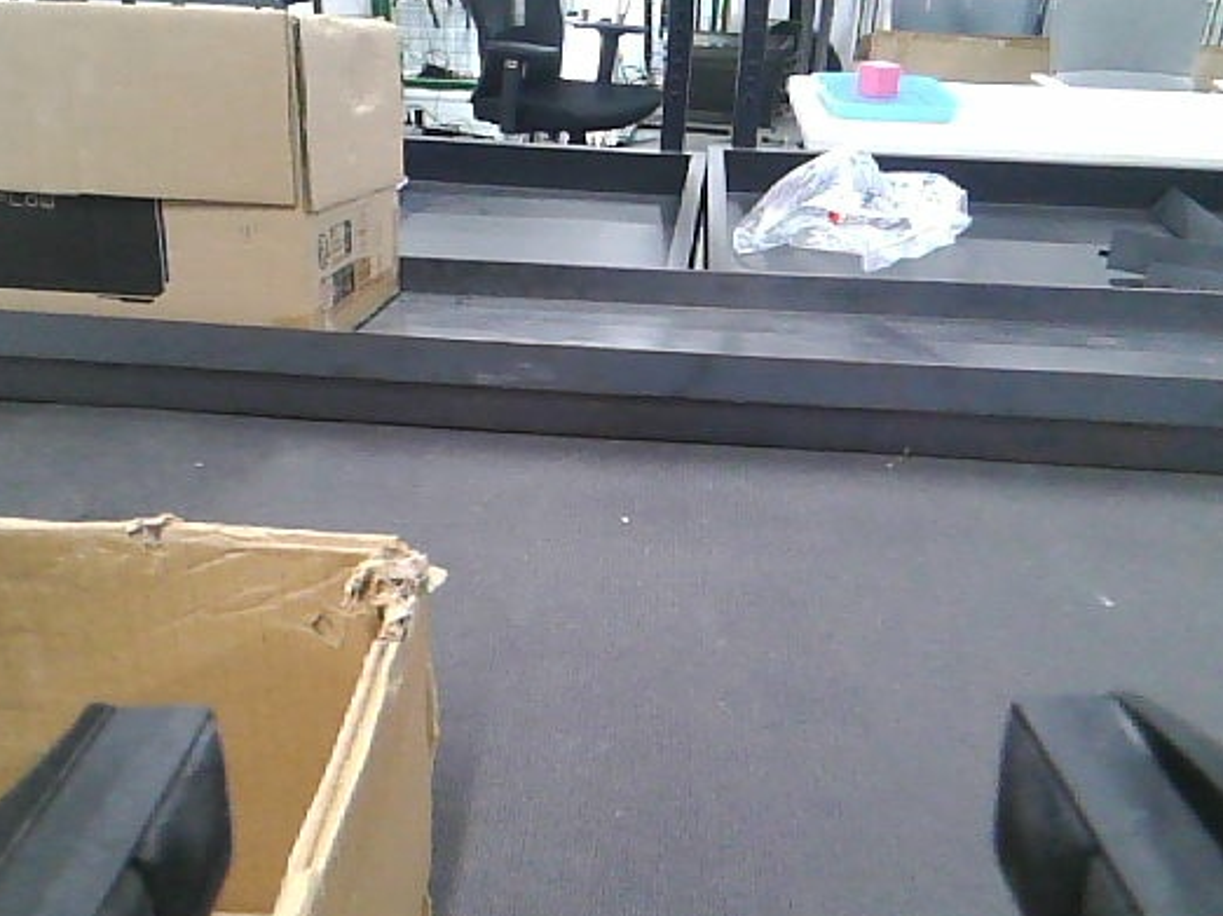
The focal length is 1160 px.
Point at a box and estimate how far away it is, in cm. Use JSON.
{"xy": [71, 160], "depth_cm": 83.5}
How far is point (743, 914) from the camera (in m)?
0.505
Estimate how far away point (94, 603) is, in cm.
42.0
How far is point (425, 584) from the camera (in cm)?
39.7
